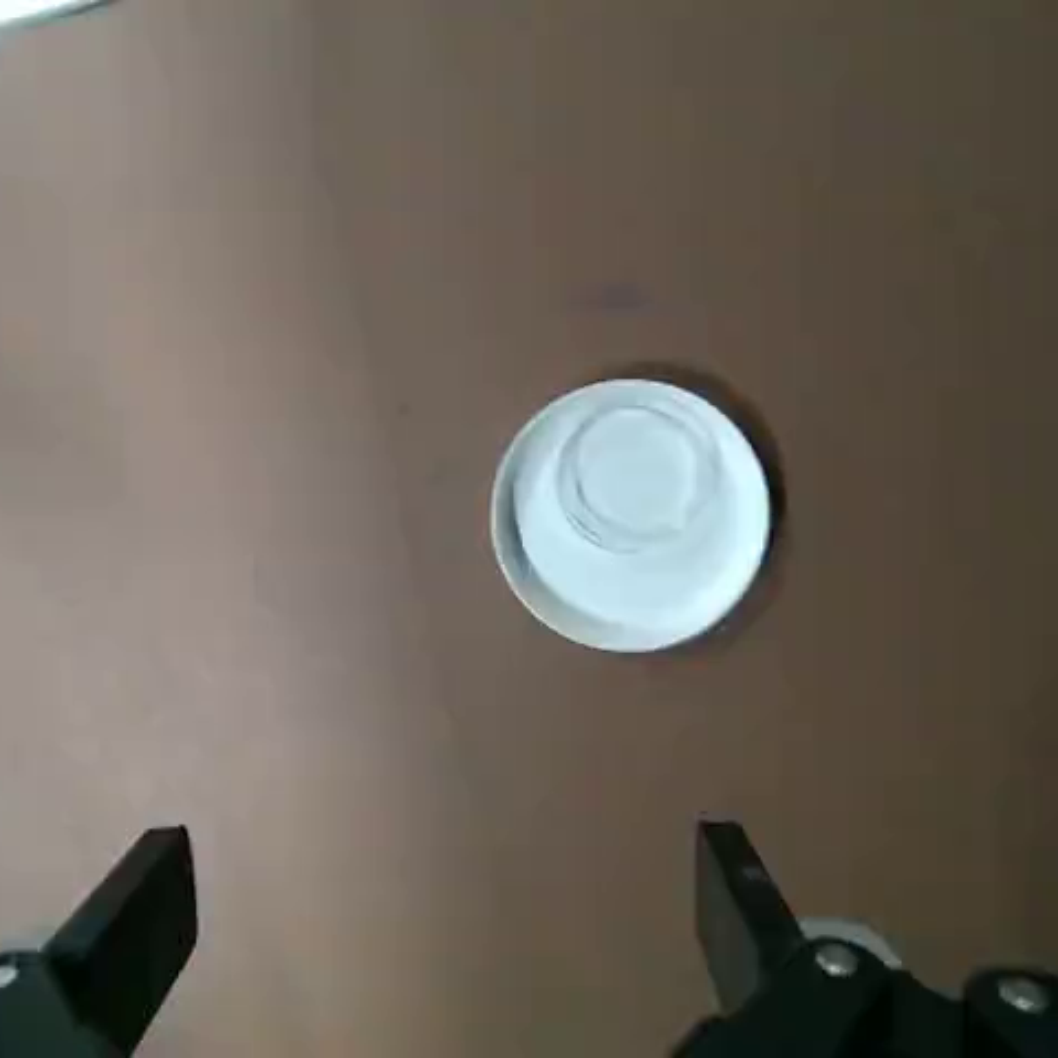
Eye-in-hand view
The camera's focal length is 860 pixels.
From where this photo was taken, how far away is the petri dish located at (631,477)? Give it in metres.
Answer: I'd estimate 0.587 m.
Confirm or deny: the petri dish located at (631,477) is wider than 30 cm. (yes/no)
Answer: no
